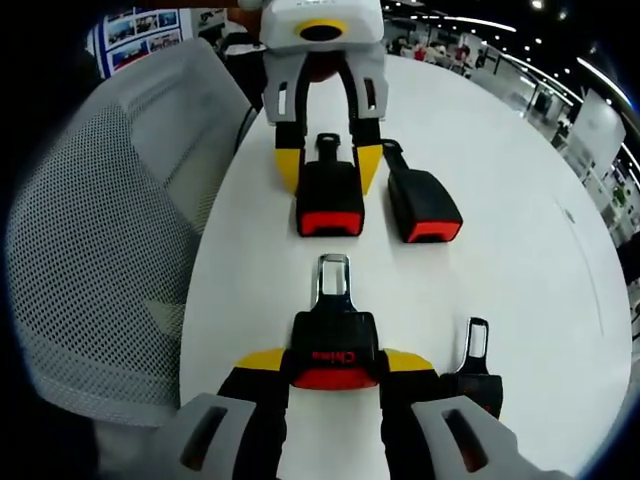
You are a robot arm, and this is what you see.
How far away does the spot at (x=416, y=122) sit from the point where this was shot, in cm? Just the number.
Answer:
30.7
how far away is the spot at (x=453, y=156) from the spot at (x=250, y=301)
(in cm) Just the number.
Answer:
32.3
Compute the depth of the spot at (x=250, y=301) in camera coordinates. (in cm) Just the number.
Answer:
14.8
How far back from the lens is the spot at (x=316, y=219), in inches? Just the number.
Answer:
6.1
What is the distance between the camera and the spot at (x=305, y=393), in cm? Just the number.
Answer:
11.6
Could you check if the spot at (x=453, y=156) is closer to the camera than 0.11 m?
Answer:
No.
